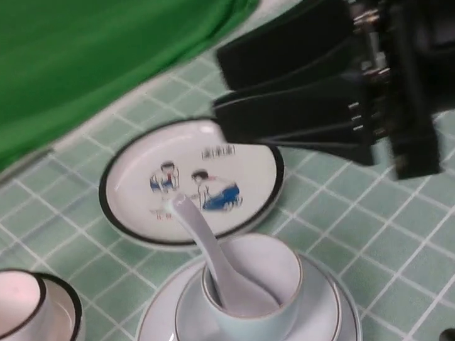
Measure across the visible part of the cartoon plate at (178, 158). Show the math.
True size ~ 18.7 cm
Opposite edges: (102, 207), (280, 156)
Size in pixels = sqrt((280 - 102)**2 + (207 - 156)**2) = 185 px
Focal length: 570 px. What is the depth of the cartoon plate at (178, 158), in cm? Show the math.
Distance = focal length * true size / size in pixels = 570 * 18.7 / 185 = 57.6 cm
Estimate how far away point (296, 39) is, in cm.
27.6
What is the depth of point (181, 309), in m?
0.438
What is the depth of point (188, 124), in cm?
63.3
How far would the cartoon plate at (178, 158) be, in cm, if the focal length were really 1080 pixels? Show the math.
Distance = focal length * true size / size in pixels = 1080 * 18.7 / 185 = 109.2 cm
